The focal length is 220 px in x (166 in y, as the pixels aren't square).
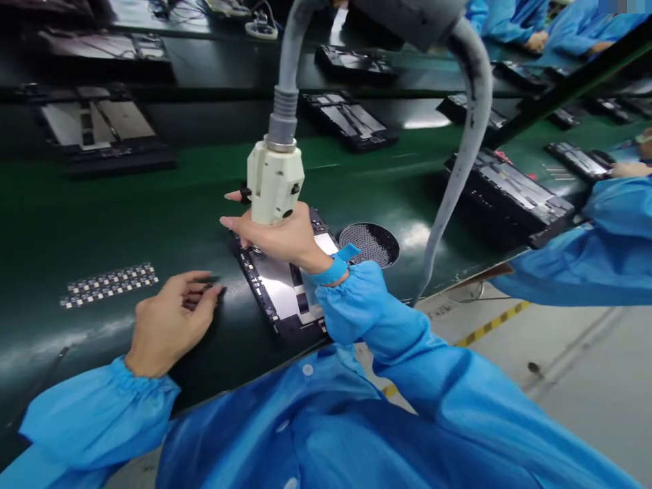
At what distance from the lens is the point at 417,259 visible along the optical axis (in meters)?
0.45

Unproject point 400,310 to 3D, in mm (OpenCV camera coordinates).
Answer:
(88, 105, 266)

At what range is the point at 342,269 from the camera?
248mm

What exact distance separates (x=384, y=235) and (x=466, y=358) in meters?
0.25

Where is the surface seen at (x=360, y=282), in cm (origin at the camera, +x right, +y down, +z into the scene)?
(3.7, 5.6, 24.2)

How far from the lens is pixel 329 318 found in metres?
0.28

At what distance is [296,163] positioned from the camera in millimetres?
142

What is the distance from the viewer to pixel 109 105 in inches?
13.84

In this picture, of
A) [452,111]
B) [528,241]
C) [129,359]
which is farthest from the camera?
[452,111]

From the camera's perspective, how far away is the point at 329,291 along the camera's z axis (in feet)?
0.83

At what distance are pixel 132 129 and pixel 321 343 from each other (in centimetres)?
54.8

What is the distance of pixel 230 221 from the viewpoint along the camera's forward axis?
20.6 centimetres

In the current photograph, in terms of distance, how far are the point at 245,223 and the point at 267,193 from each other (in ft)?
0.19

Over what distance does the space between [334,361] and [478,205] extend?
0.48 metres

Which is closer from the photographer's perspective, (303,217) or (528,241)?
(303,217)

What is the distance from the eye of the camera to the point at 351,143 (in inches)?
19.19

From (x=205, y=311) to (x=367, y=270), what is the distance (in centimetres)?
19.5

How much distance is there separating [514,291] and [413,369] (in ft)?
3.22

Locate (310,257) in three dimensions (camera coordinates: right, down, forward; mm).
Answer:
(-18, 18, 227)

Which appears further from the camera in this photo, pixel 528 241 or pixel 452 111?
pixel 452 111

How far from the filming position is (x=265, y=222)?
0.648ft

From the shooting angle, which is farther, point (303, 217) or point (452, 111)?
point (452, 111)

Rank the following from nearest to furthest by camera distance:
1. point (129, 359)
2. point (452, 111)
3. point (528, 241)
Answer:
point (129, 359) → point (528, 241) → point (452, 111)
